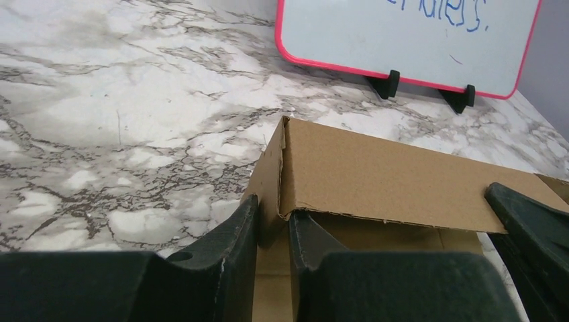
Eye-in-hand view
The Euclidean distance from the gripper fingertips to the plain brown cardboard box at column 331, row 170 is 0.038 metres.
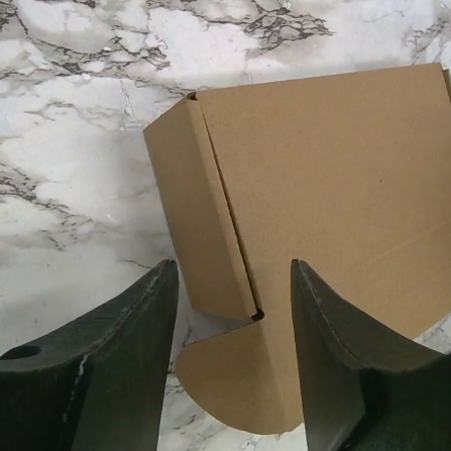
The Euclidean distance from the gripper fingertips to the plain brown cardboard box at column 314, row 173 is 0.069 metres.
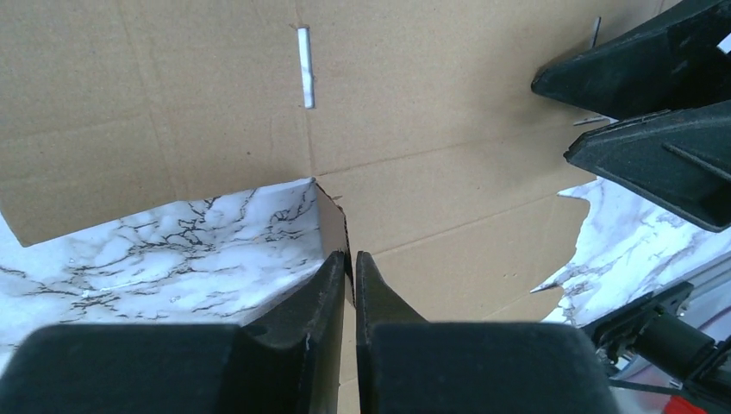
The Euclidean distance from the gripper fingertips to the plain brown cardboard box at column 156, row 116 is 0.087 metres.
